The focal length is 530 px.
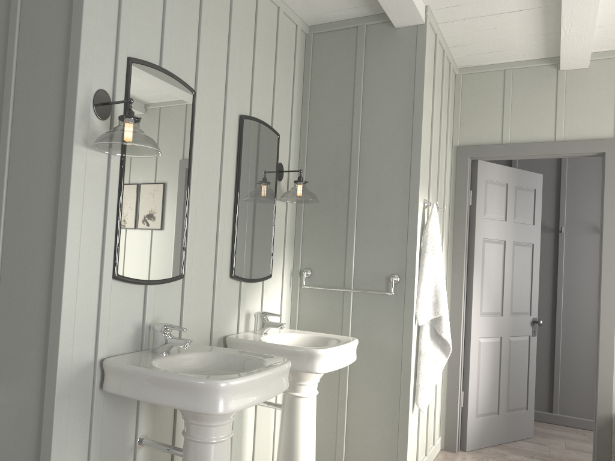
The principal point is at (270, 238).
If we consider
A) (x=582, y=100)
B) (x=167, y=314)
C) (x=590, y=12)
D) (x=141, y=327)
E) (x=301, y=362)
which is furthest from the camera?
(x=582, y=100)

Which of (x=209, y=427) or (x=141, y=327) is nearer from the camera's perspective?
(x=209, y=427)

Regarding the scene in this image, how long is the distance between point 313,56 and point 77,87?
193 cm

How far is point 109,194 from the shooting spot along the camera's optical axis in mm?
1925

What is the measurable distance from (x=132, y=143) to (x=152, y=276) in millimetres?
622

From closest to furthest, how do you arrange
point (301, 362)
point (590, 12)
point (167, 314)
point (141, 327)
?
point (141, 327) → point (167, 314) → point (301, 362) → point (590, 12)

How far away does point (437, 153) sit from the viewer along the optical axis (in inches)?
136

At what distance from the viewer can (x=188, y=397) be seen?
1705 millimetres

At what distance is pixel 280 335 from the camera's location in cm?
287

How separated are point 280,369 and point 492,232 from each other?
2.60 metres

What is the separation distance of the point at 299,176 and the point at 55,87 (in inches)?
59.7

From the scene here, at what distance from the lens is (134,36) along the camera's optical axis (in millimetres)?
2030

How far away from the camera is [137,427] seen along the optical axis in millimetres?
2103

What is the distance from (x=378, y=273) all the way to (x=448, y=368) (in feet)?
4.01

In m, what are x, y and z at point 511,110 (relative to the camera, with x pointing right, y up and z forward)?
(1.70, 0.91, 3.74)

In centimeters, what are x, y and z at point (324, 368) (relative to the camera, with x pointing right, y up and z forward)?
(25, -59, 241)

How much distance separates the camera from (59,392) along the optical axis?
1760mm

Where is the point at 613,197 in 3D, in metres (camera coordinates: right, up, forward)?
(2.20, 0.27, 3.40)

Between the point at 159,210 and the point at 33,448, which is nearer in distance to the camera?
the point at 33,448

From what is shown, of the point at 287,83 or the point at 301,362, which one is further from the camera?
the point at 287,83

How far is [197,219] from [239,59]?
884mm

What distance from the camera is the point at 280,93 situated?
3.10 metres

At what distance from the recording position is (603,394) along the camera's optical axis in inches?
132
